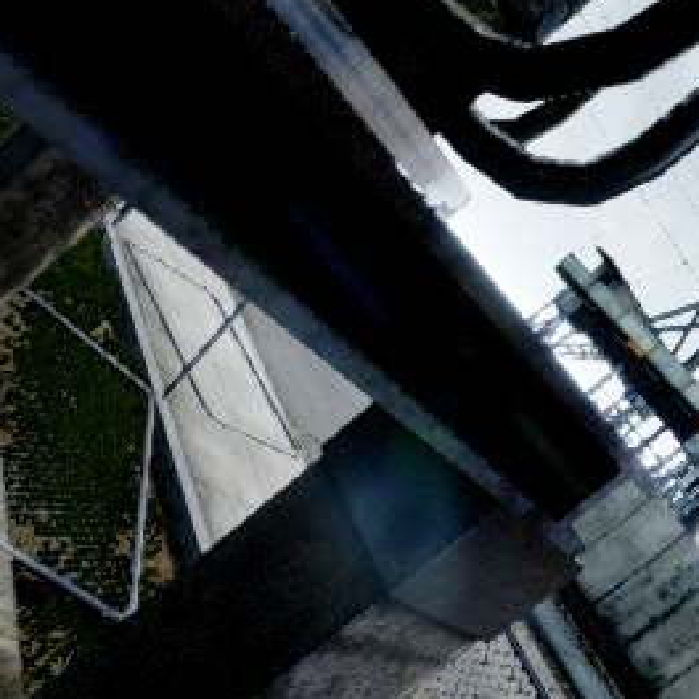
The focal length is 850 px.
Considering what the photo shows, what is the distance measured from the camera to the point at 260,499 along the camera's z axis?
995 cm

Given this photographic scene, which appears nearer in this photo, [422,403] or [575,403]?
[422,403]

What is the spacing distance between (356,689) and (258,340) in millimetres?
13955

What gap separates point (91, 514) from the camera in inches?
288

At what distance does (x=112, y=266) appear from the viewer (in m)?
11.7

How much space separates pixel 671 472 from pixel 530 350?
31457 mm

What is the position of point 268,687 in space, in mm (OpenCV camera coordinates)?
(-118, 525, 1323)

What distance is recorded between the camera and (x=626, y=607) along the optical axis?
18784 millimetres

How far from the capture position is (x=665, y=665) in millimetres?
17632

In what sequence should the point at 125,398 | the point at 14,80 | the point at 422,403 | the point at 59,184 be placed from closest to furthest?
the point at 14,80 → the point at 422,403 → the point at 59,184 → the point at 125,398

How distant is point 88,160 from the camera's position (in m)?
0.71

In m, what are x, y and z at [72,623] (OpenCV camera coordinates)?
(-1.87, 1.91, 6.12)

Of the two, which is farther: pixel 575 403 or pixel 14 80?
pixel 575 403

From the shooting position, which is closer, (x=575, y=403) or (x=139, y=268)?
(x=575, y=403)

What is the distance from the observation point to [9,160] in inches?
119

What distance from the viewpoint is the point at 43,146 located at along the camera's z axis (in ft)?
9.59

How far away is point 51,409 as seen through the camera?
8013 millimetres

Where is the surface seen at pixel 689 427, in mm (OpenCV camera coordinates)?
(13085, 3039, 30941)

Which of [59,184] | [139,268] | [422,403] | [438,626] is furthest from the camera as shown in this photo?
[139,268]

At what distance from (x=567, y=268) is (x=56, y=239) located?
114 ft

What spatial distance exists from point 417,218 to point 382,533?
0.63 metres

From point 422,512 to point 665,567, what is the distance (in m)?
19.4

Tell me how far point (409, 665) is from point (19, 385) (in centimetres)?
702
